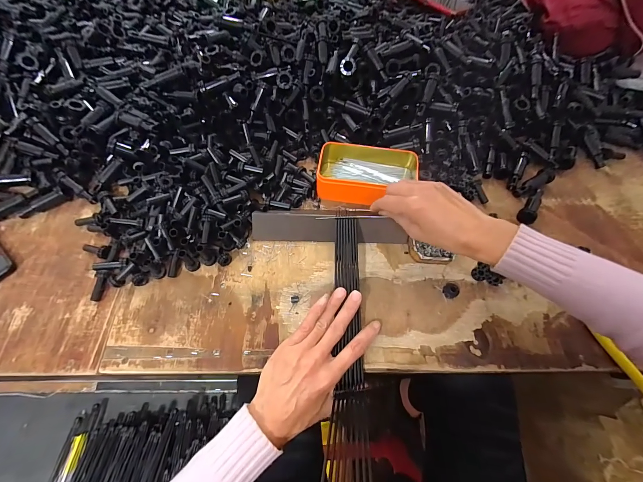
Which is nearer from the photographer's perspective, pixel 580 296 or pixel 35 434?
pixel 580 296

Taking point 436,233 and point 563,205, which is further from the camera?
point 563,205

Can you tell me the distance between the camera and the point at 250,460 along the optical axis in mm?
287

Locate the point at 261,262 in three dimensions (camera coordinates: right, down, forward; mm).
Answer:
(-83, 29, 402)

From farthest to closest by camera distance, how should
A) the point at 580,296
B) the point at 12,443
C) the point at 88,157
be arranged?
the point at 12,443 > the point at 88,157 > the point at 580,296

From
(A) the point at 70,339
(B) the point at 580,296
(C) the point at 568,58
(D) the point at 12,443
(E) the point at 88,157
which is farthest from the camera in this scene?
(D) the point at 12,443

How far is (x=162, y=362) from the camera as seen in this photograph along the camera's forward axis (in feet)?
1.12

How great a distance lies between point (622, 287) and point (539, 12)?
21.57 inches

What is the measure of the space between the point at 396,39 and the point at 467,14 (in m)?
0.18

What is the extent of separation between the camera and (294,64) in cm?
48.2

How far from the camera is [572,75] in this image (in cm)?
49.9

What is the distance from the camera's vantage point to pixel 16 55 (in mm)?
476

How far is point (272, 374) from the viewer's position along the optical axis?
1.056ft

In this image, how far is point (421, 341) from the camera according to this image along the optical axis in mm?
360

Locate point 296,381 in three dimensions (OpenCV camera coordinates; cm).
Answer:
(-2.6, 15.0, 31.2)

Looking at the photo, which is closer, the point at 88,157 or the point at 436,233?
the point at 436,233

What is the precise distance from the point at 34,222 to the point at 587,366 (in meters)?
0.75

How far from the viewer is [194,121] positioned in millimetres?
465

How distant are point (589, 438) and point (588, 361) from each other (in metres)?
0.15

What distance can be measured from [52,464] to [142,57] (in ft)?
3.75

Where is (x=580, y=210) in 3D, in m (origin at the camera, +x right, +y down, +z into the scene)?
(0.386, -0.046, 0.436)

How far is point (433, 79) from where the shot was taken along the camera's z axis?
18.23 inches

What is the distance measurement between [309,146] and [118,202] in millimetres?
294
